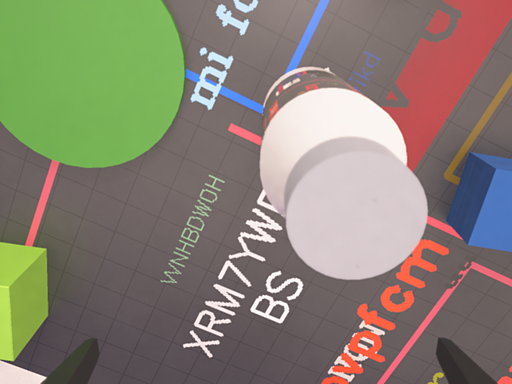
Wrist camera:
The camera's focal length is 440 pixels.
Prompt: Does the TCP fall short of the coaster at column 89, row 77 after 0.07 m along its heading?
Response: yes

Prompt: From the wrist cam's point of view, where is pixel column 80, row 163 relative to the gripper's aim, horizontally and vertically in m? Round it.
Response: left: 0.09 m, up: 0.02 m

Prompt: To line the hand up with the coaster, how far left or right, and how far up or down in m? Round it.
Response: left: 0.08 m, up: 0.06 m

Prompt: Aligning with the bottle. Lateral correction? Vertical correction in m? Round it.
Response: right: 0.01 m, up: 0.05 m

